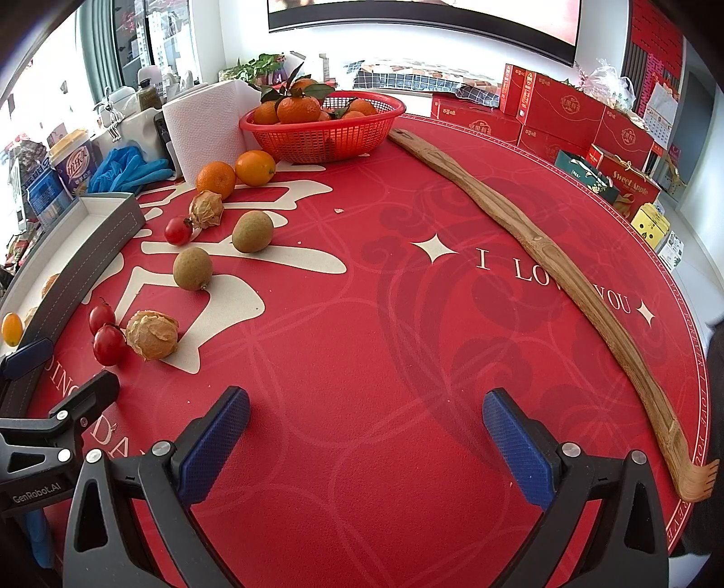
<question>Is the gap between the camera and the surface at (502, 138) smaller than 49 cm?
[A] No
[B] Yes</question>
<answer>[A] No</answer>
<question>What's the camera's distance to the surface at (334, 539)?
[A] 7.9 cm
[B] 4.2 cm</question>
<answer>[A] 7.9 cm</answer>
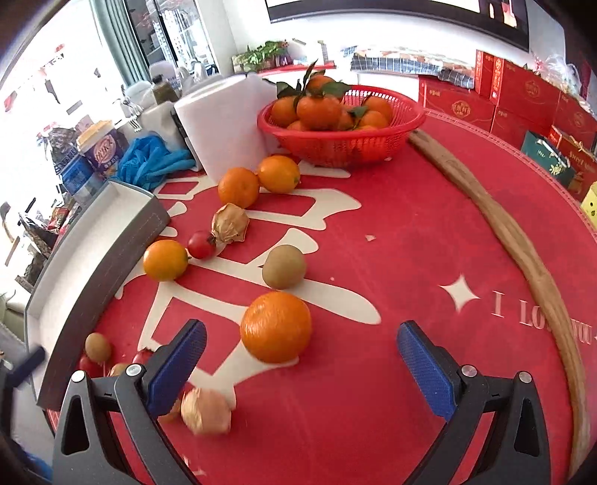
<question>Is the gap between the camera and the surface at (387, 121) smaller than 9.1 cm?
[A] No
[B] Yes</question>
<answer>[A] No</answer>
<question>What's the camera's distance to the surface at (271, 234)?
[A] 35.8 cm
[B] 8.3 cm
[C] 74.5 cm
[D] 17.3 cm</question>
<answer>[D] 17.3 cm</answer>
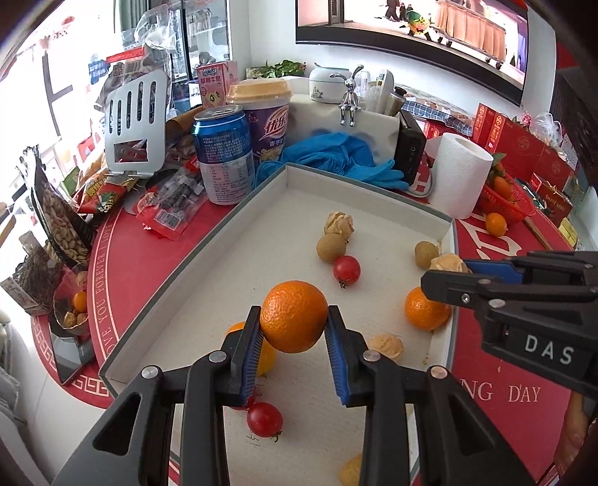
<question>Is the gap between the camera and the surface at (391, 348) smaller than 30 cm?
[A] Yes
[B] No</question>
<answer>[A] Yes</answer>
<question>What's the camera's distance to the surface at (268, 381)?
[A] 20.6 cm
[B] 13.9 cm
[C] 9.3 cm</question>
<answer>[B] 13.9 cm</answer>
